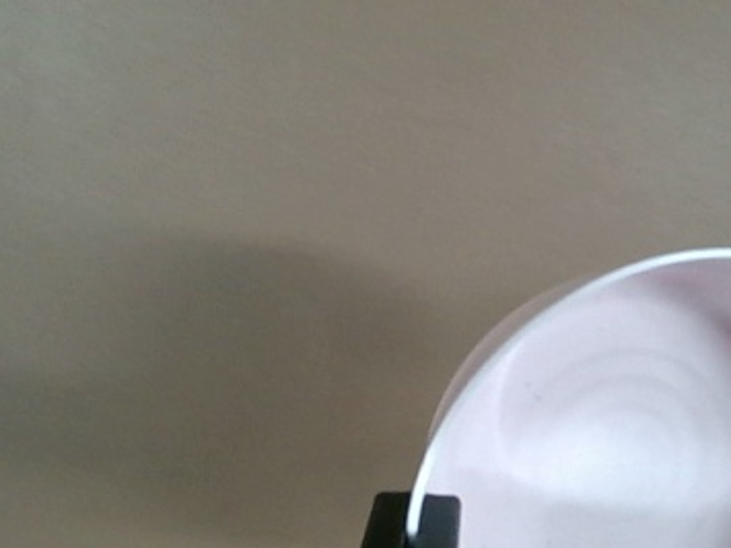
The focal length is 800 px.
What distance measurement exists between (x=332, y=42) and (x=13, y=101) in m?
0.12

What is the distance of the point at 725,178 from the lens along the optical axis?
33.1cm

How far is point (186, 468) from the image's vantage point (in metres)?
0.34

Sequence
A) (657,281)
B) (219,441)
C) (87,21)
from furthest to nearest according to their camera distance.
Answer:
(219,441) > (87,21) > (657,281)

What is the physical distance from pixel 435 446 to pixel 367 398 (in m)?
0.19

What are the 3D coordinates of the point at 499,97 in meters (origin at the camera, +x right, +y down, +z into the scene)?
(0.055, -0.072, 0.324)

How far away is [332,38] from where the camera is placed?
1.045 ft

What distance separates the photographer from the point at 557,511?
191 mm

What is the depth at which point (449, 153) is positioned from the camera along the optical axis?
0.33m

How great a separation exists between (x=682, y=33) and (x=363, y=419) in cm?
21.1

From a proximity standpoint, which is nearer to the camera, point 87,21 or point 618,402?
point 618,402

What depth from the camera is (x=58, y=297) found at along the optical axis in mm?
327

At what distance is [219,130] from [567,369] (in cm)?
19.0

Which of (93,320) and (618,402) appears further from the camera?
(93,320)

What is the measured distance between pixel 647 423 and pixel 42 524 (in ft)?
0.84

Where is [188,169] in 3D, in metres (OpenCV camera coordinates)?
(-0.068, -0.041, 0.323)

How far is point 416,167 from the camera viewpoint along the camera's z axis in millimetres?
326

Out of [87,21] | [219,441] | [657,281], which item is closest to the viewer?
[657,281]

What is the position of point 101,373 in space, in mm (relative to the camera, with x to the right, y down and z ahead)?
(-103, 40, 331)

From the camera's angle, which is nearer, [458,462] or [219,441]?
[458,462]

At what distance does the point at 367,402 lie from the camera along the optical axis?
33.7cm

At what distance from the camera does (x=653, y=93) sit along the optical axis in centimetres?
32.6

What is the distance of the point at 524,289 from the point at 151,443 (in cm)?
16.5
